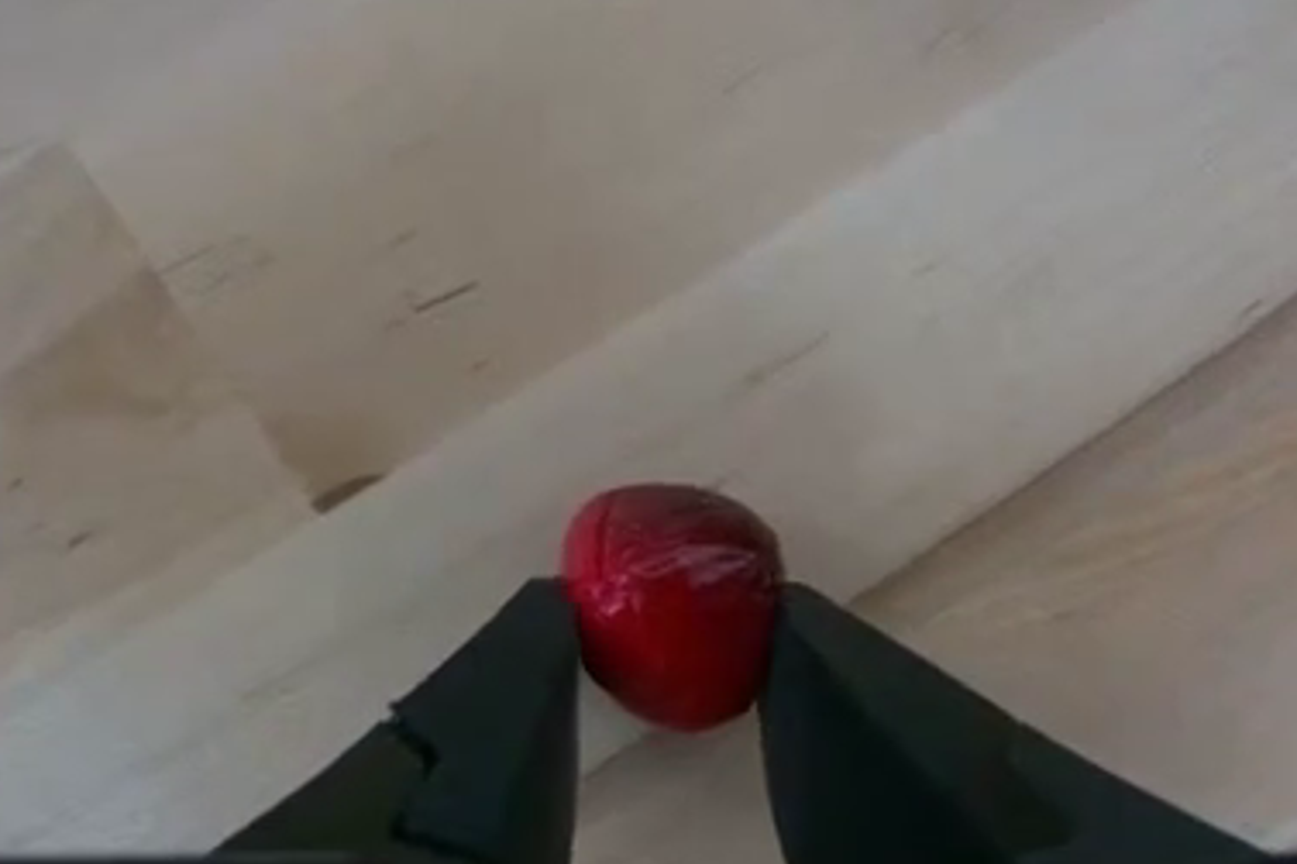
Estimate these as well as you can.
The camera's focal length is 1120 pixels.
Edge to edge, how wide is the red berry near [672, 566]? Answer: approx. 1.7 cm
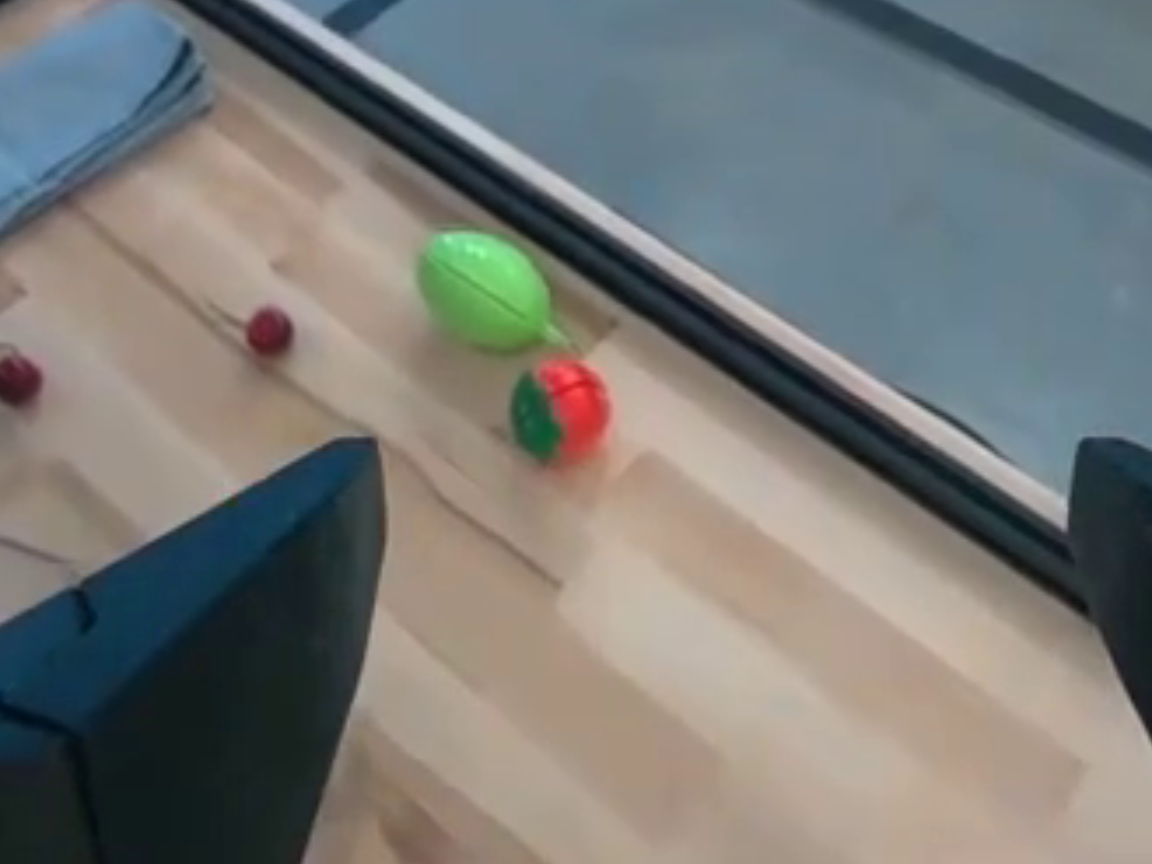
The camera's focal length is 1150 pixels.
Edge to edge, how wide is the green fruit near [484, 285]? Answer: approx. 6.1 cm
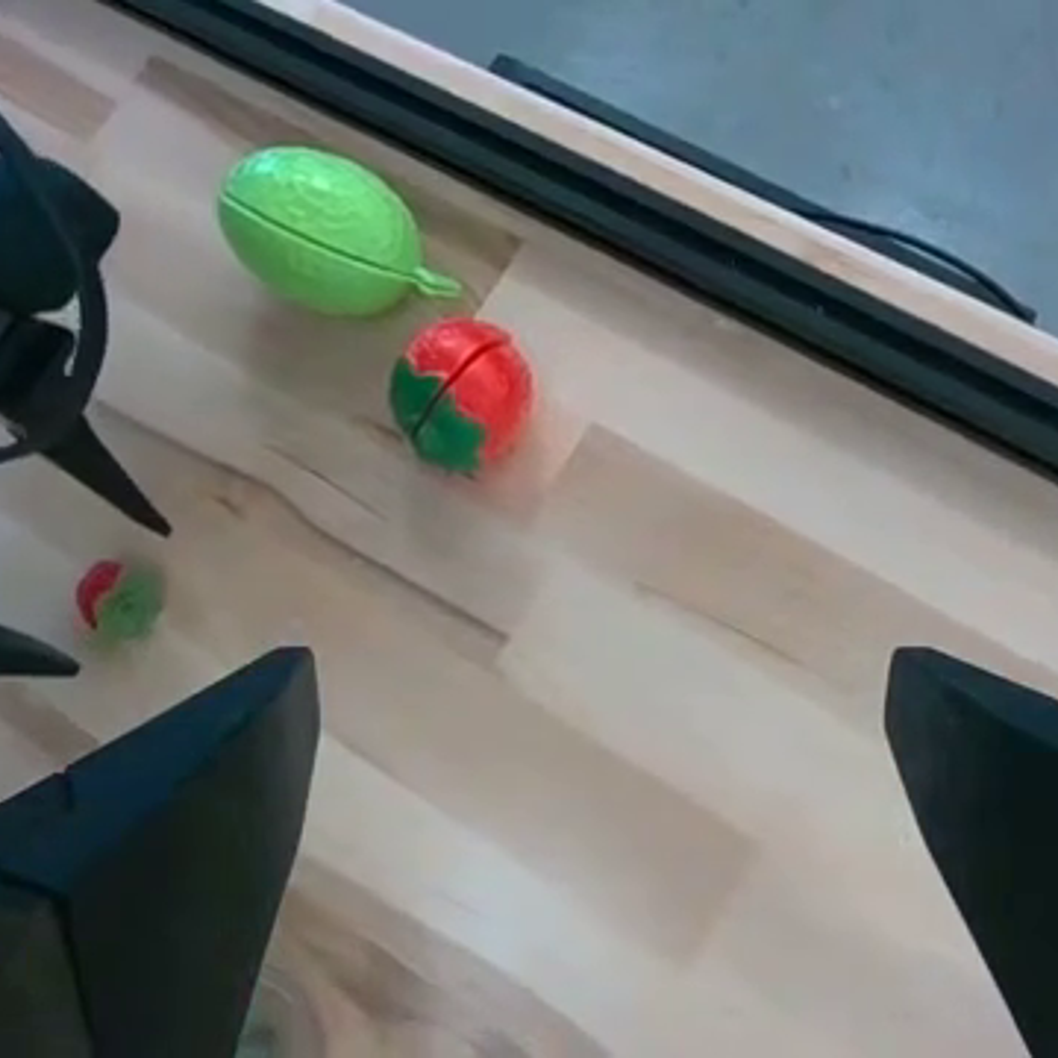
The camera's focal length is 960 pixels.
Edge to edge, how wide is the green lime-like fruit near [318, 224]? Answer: approx. 5.1 cm
